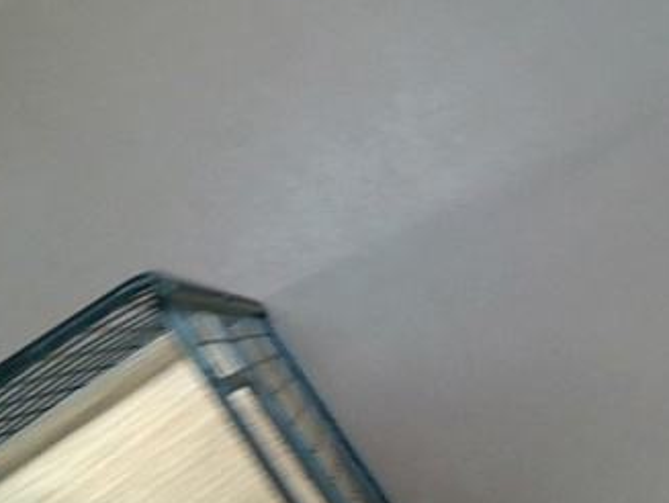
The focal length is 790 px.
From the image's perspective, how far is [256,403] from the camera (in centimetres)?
22.9

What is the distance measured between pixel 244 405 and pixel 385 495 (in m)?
0.243

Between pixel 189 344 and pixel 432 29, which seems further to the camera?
pixel 432 29

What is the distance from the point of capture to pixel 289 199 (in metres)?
0.451

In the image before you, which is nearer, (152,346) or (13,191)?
(152,346)

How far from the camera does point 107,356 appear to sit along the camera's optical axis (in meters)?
0.260

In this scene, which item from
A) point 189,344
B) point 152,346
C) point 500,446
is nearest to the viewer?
point 189,344

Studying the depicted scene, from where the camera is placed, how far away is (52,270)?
450mm

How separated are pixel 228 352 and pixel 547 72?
0.951 ft

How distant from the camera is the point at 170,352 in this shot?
28.8 cm

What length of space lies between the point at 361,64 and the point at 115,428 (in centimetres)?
25.9

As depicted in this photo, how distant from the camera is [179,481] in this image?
282 millimetres

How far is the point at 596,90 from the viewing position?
453 mm

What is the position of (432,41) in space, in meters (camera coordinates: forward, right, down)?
(0.457, 0.057, -0.119)

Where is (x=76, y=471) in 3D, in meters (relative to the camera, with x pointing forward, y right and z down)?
(0.284, -0.092, 0.079)

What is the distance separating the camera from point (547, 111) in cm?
45.3

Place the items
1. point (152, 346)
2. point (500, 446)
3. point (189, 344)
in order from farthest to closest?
point (500, 446) > point (152, 346) > point (189, 344)

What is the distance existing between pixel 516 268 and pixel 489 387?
0.226ft

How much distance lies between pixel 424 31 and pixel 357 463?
24.7 cm

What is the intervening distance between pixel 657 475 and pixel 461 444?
0.114m

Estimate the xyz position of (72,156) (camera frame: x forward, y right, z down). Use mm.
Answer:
(455, -147, -53)

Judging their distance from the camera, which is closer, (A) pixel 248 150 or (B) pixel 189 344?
(B) pixel 189 344

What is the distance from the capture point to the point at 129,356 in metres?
0.287
